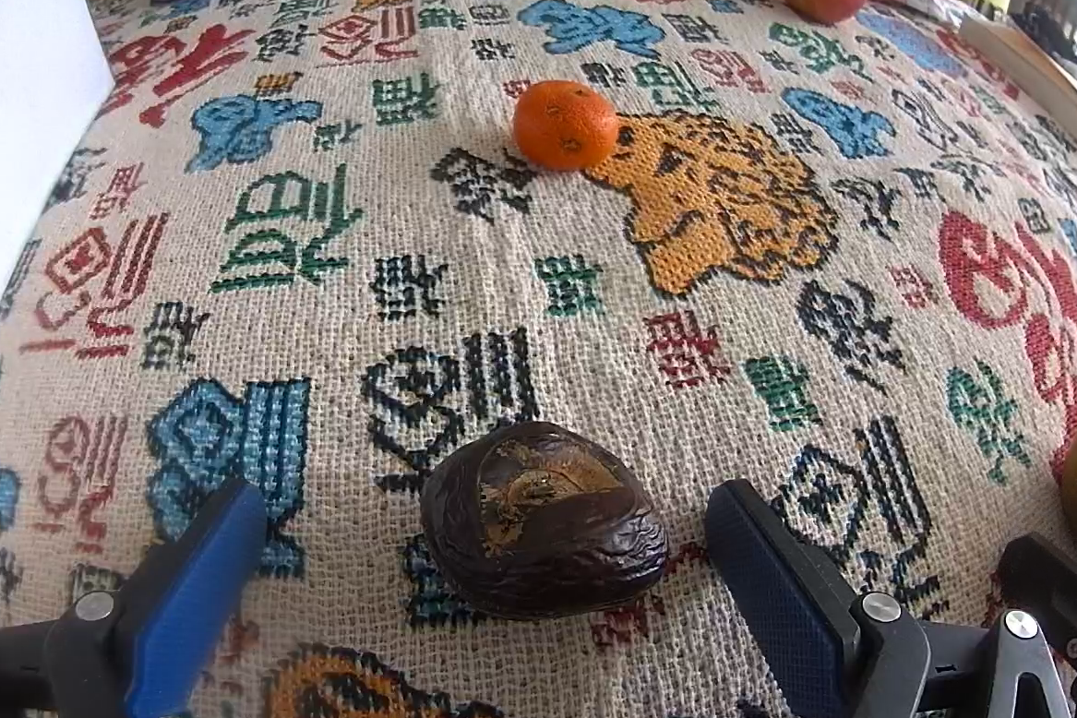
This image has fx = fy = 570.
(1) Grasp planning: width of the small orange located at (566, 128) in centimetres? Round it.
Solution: 3 centimeters
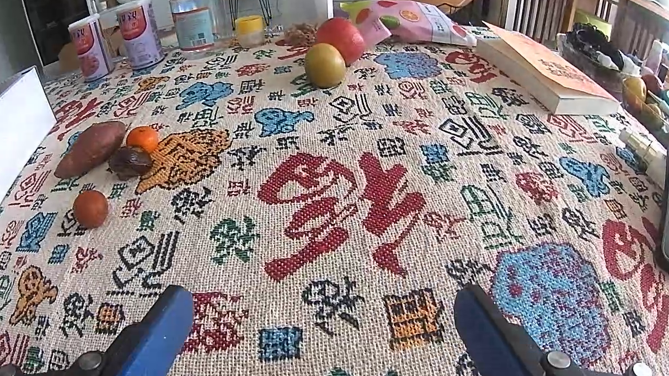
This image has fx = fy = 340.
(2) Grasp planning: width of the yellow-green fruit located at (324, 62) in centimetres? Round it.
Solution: 5 centimeters
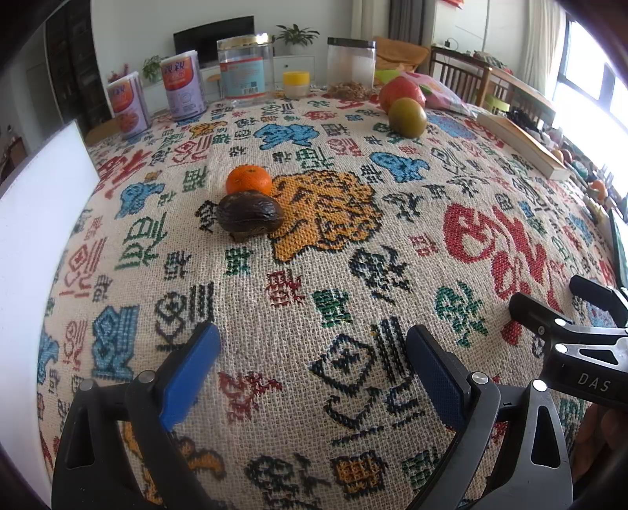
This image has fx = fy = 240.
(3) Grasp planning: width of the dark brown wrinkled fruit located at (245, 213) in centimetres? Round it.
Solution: 4 centimeters
